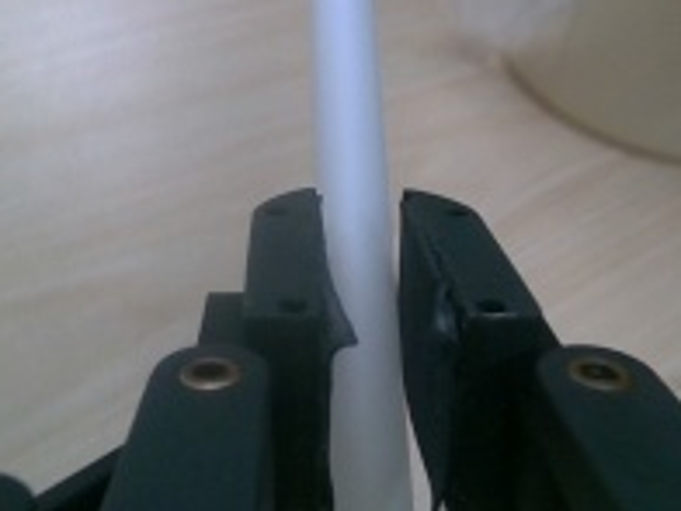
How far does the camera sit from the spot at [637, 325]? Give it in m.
About 0.244 meters
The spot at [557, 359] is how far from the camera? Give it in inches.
About 3.0 inches
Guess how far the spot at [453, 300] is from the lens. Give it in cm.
About 8.2 centimeters
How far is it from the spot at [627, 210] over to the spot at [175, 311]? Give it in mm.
About 167 millimeters
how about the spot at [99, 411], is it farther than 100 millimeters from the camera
Yes
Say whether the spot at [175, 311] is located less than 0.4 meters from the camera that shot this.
Yes
